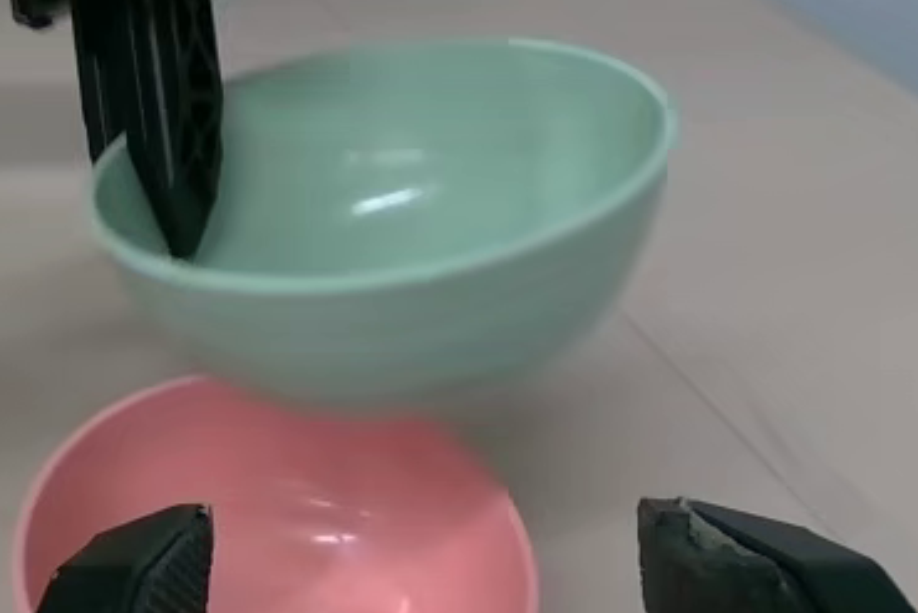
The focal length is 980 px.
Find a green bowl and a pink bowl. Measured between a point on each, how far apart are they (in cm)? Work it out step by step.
Green bowl: pixel (435, 209), depth ≈ 28.1 cm
Pink bowl: pixel (375, 574), depth ≈ 29.6 cm
Offset across the image ≈ 10.9 cm
Depth offset = 29.6 − 28.1 = 1.5 cm
Distance = √(offset across the image² + depth offset²) = √(10.9² + 1.5²) = 11.0 cm
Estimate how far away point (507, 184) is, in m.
0.28
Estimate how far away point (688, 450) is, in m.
0.38
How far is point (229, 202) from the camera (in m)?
0.27
